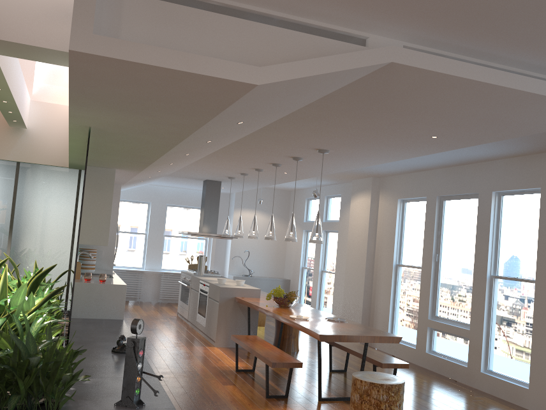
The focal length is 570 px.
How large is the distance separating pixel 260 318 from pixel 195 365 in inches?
138

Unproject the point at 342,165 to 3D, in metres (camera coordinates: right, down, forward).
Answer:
(0.86, -0.49, 6.94)

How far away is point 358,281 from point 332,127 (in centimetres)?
494

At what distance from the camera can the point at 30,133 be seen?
24.4 feet

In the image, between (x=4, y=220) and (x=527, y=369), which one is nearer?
(x=527, y=369)

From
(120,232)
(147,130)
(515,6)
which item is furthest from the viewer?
(120,232)

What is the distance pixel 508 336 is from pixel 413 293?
1940 millimetres

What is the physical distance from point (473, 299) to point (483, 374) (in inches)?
34.6

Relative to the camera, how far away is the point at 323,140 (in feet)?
17.8

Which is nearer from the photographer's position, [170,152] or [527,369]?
[170,152]

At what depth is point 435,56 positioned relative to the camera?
3141 mm

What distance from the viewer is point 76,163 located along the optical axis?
22.8ft

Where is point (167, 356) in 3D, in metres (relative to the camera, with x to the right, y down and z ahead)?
(-1.31, 1.87, 6.99)

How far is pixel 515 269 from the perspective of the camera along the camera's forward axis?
6395 mm

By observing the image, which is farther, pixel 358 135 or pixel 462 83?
pixel 358 135

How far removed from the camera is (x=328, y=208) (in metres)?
11.1

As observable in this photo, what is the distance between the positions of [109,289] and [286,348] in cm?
256

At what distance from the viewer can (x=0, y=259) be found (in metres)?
7.22

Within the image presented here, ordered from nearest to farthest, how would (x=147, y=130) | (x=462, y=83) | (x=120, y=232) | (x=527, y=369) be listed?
(x=462, y=83), (x=147, y=130), (x=527, y=369), (x=120, y=232)

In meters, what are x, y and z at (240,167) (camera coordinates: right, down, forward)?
(-0.46, -0.53, 7.98)

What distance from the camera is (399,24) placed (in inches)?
118

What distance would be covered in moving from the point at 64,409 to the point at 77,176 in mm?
4708

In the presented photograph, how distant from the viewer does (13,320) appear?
4.44 meters
